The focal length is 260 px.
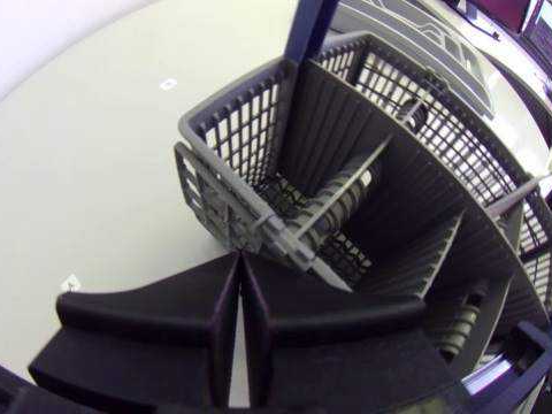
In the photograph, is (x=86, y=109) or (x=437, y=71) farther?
(x=437, y=71)

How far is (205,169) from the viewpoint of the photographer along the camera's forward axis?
0.09 meters

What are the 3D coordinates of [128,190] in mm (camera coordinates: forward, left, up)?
(196, 125, 13)

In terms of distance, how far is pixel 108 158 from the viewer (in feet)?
0.68

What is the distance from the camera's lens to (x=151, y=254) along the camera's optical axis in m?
0.18

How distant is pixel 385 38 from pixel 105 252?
44.6 centimetres

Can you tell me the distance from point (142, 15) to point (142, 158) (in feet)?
1.13

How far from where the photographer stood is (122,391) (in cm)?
2.9

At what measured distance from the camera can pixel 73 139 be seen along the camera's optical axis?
0.21 m

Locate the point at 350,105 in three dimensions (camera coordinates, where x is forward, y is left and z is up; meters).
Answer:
(0.124, -0.040, 0.051)

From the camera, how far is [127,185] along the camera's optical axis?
198mm

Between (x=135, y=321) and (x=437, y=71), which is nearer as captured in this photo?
(x=135, y=321)

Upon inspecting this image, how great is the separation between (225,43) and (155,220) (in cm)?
26.4

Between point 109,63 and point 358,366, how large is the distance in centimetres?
39.8

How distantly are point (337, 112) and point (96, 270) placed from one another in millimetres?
203

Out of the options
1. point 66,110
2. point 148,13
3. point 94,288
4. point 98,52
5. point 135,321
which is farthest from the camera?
point 148,13

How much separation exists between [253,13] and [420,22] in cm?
39.9

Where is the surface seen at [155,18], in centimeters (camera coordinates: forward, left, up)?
(32.6, 19.6, 32.3)

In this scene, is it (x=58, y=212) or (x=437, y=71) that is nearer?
(x=58, y=212)

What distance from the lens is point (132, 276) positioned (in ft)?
0.55

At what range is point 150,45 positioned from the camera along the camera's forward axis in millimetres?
288

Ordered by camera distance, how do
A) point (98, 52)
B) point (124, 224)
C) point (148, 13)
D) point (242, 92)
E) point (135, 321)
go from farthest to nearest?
point (148, 13) → point (98, 52) → point (124, 224) → point (242, 92) → point (135, 321)

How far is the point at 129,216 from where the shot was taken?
0.19 metres
